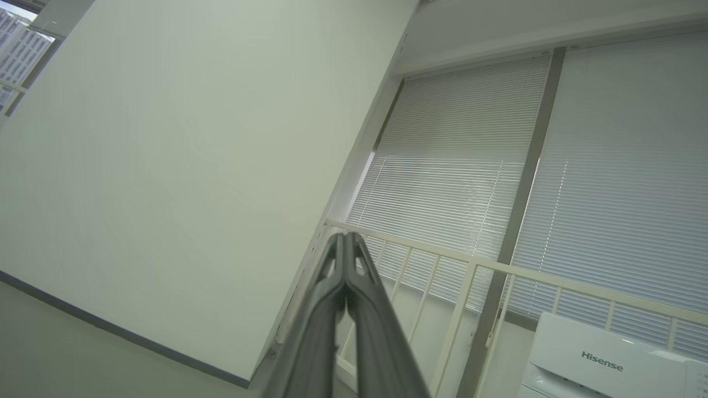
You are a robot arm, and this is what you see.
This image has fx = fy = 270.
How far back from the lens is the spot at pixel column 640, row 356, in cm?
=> 42.0 cm.
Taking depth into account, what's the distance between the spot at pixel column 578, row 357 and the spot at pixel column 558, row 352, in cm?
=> The distance is about 2.9 cm.
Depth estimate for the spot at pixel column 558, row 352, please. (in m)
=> Roughly 0.475 m from the viewpoint.
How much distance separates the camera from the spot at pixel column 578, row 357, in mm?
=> 458 mm, roughly.
